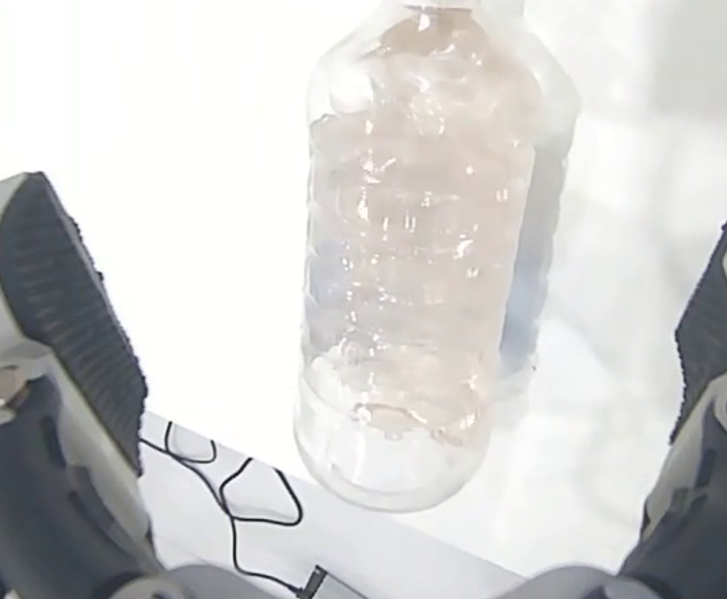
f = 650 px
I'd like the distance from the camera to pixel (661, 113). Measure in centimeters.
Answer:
Around 17.8 centimeters
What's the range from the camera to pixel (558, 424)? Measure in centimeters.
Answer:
Around 24.2 centimeters
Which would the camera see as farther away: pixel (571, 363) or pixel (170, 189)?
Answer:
Pixel (170, 189)
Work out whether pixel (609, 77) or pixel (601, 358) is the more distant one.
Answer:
Pixel (601, 358)
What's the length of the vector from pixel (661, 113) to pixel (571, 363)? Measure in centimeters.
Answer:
Around 9.2 centimeters
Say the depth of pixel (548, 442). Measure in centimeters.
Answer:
Around 24.7 centimeters
